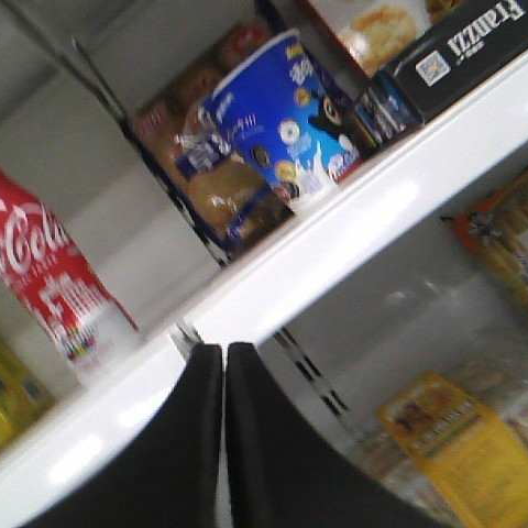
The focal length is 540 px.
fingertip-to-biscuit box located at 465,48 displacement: 12.6cm right; 6.3cm up; 19.4cm forward
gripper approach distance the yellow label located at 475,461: 22.3cm
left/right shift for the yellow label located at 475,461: 19.3cm right
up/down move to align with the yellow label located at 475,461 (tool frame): 23.1cm down
